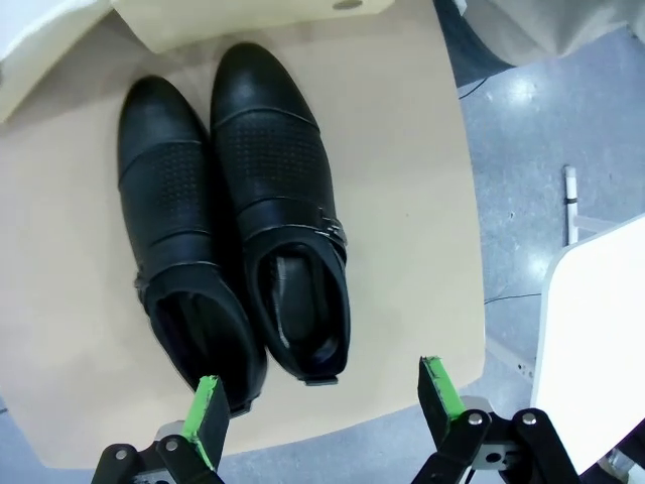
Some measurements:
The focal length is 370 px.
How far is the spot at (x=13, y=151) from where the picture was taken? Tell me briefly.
The spot at (x=13, y=151) appears at a camera distance of 25.7 cm.

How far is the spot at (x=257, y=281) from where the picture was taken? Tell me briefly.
The spot at (x=257, y=281) appears at a camera distance of 23.5 cm.

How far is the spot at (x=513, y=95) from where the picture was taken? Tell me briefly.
The spot at (x=513, y=95) appears at a camera distance of 126.3 cm.

